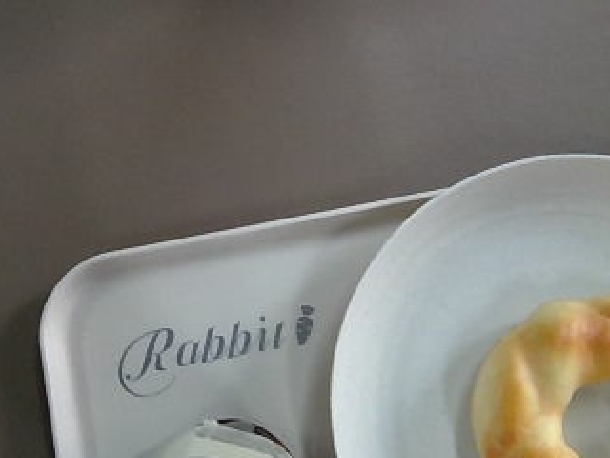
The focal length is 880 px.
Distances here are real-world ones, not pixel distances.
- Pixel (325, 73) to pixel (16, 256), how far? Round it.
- 16 cm
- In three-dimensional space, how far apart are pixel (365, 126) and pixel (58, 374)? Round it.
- 17 cm
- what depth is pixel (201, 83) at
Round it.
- 40 cm
